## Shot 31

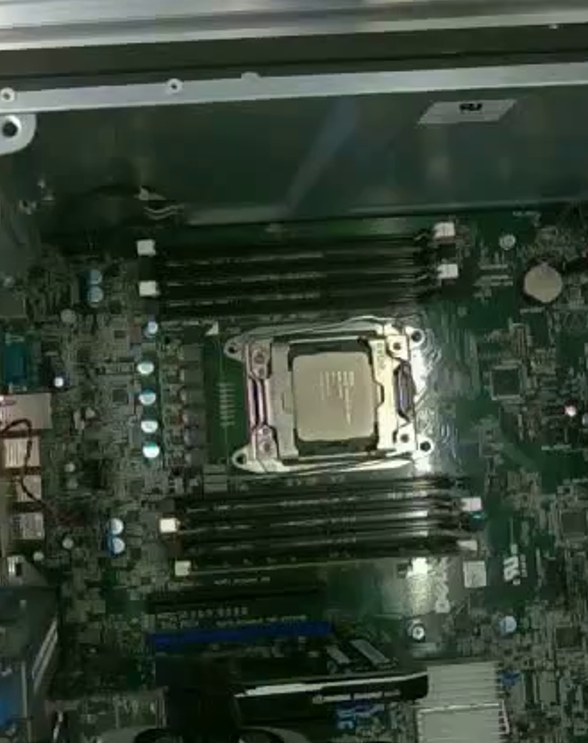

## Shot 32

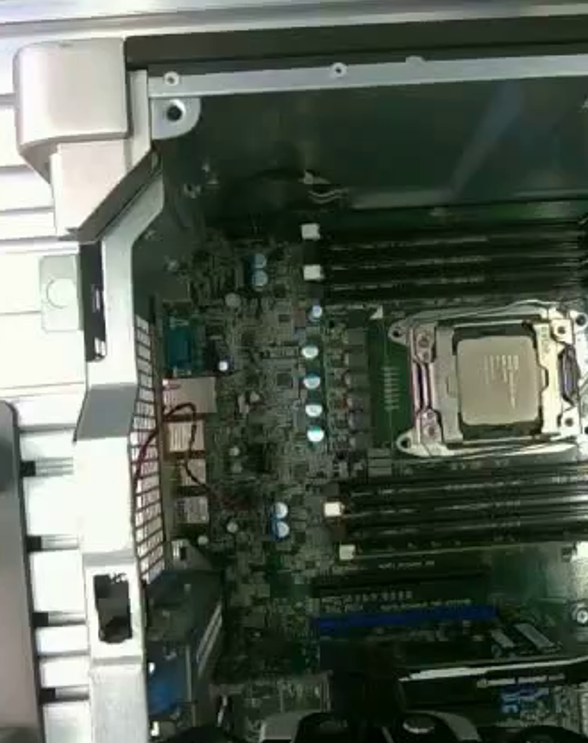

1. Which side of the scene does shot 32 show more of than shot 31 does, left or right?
left
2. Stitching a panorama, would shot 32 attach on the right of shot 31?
no
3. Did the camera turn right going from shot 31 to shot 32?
no
